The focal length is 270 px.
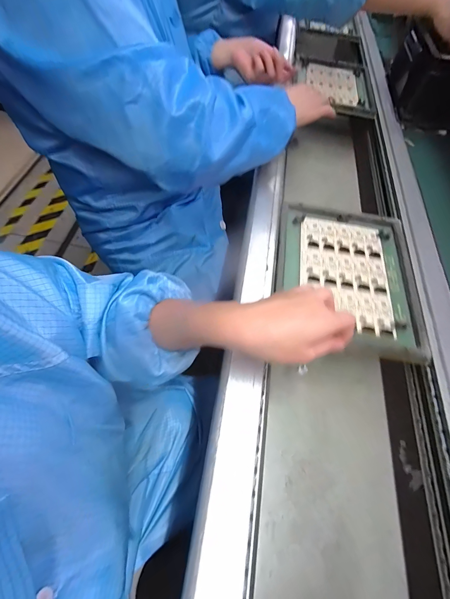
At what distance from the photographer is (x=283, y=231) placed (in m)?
0.432

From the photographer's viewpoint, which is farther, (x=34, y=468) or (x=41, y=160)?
(x=41, y=160)

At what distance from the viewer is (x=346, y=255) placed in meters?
0.417

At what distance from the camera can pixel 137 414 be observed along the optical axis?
0.454m

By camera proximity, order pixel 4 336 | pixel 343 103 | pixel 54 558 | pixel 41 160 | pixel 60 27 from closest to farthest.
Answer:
pixel 4 336, pixel 54 558, pixel 60 27, pixel 343 103, pixel 41 160

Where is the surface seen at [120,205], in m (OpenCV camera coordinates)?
(-0.204, -0.184, 0.533)

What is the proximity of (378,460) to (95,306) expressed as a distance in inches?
16.30

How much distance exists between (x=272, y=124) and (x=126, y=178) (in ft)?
0.855

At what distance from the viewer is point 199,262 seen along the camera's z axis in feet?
1.936

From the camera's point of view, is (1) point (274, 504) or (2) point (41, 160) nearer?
(1) point (274, 504)

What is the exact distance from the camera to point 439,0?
0.534m

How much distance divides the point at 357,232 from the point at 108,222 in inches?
18.31

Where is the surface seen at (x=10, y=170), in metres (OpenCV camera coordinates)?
(-1.126, -0.680, 1.428)

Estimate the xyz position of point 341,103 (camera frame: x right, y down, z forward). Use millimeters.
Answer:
(272, -456, 633)

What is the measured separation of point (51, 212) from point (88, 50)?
1.376m

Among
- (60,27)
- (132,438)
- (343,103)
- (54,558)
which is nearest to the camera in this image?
(54,558)

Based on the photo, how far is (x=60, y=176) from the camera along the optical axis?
1.645 ft

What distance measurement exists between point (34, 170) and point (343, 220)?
172.3 centimetres

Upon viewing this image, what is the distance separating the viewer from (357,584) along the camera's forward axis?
314 millimetres

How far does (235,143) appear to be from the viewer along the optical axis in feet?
1.171

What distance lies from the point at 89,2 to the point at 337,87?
624mm

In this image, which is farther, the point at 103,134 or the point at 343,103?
the point at 343,103

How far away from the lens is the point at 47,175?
1527 millimetres
